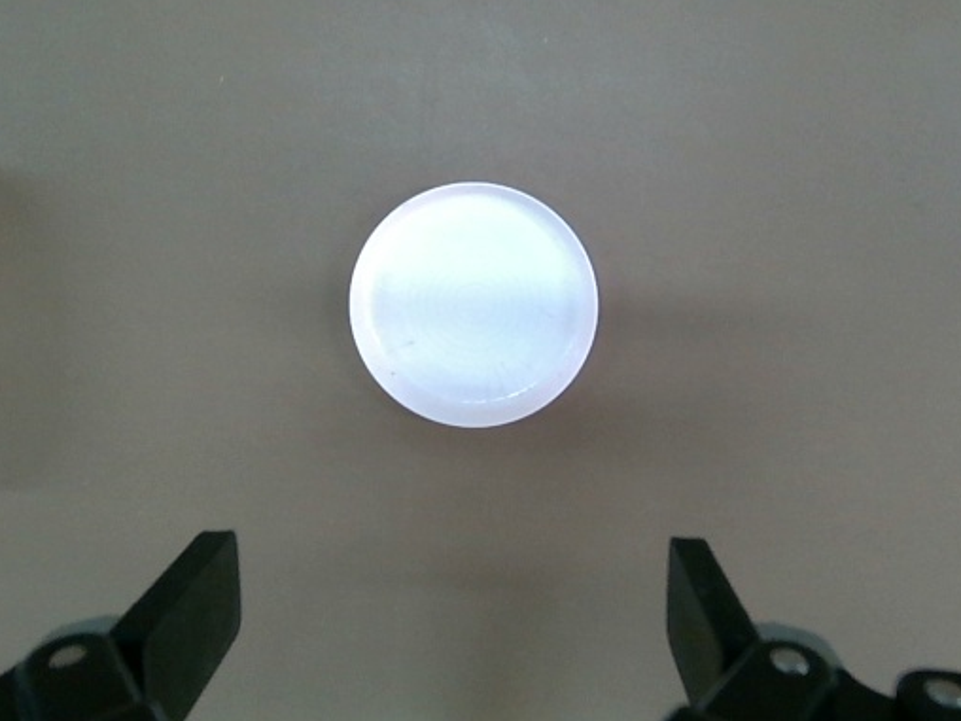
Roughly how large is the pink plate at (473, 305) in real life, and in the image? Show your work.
Actual size ~ 18.5 cm
Opposite edges: (349, 304), (598, 304)
Size in pixels = 598 - 349 = 249 px
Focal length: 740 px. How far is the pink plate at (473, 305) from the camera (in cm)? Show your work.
Distance from the camera = focal length * actual size / size in pixels = 740 * 18.5 / 249 = 55.0 cm
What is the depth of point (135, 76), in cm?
53.6
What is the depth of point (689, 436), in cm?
57.2
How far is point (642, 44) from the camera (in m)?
0.530
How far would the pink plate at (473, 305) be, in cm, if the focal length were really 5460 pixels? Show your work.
Distance from the camera = focal length * actual size / size in pixels = 5460 * 18.5 / 249 = 405.7 cm
